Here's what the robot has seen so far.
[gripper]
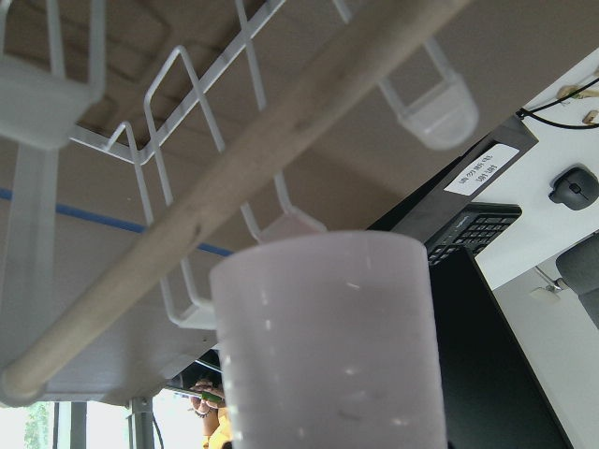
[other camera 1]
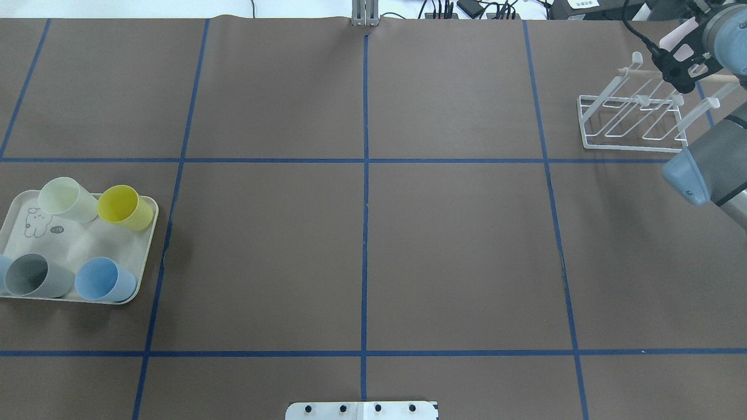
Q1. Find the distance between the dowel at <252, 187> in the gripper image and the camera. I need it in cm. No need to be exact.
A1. 11 cm

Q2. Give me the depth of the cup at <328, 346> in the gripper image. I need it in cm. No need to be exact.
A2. 11 cm

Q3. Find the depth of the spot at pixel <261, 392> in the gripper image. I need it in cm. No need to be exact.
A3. 12 cm

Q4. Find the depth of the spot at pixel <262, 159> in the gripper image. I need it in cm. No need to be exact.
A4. 10 cm

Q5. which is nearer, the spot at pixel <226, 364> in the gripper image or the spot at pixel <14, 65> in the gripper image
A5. the spot at pixel <14, 65> in the gripper image

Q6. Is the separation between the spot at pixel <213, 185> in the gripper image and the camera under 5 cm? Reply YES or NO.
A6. NO

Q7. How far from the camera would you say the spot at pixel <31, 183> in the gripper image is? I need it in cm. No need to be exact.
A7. 23 cm

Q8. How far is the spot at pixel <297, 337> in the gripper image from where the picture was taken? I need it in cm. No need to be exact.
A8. 11 cm

